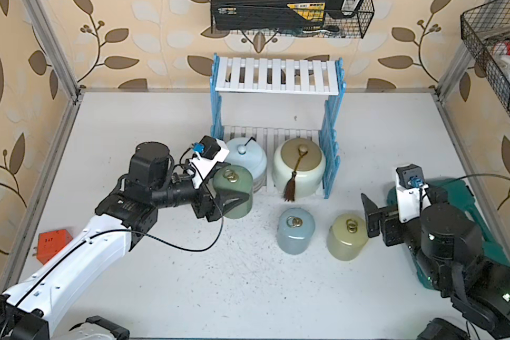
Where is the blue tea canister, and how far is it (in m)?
(295, 226), 0.845 m
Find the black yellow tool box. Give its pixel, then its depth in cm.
(257, 9), 84.3 cm
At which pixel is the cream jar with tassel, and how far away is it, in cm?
(299, 164), 90.7 cm
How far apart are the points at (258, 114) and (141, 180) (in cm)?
59.7
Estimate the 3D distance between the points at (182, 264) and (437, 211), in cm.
56.8
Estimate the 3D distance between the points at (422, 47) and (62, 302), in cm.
111.2
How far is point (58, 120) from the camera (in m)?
1.22
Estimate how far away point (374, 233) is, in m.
0.67
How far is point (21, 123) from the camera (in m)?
0.99
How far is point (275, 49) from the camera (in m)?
1.14
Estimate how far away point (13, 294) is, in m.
0.44
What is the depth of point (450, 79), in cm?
119.2
